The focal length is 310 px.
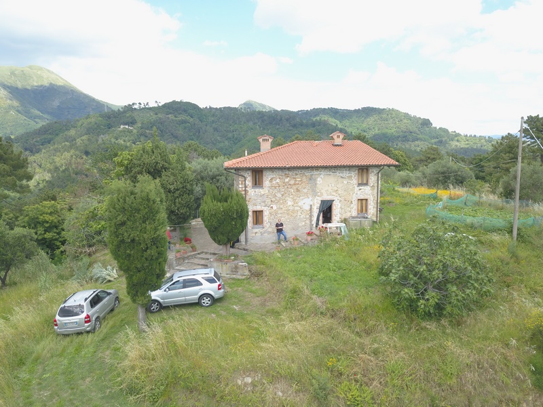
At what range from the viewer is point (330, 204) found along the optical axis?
804 inches

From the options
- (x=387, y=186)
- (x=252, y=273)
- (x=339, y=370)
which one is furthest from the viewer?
(x=387, y=186)

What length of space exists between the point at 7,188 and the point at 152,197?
88.3 ft

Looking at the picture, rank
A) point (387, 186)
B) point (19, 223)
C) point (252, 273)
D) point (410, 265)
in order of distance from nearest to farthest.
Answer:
point (410, 265), point (252, 273), point (19, 223), point (387, 186)

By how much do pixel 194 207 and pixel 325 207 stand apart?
28.5 ft

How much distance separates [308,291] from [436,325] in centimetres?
430

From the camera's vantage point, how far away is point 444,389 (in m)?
8.03

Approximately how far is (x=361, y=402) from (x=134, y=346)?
6.41 metres

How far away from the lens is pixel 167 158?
20438 millimetres

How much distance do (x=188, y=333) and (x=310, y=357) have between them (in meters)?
3.85

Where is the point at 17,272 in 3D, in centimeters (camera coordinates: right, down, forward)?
(-1684, 458, 2050)

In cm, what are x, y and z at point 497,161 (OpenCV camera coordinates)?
(3151, -591, 4297)

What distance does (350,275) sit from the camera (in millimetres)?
13148

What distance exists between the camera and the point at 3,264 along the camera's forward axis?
62.2 ft

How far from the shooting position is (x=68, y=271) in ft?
64.0

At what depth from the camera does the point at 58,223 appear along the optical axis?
95.0ft

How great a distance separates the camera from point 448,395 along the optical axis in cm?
796

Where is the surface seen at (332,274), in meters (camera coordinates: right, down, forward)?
(2.64, 3.05, 13.26)

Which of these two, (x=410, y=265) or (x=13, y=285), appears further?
(x=13, y=285)

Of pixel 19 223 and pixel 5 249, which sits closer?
pixel 5 249

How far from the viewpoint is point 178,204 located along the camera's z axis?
1916 centimetres

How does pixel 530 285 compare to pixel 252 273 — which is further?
pixel 252 273

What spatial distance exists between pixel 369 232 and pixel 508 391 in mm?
10446
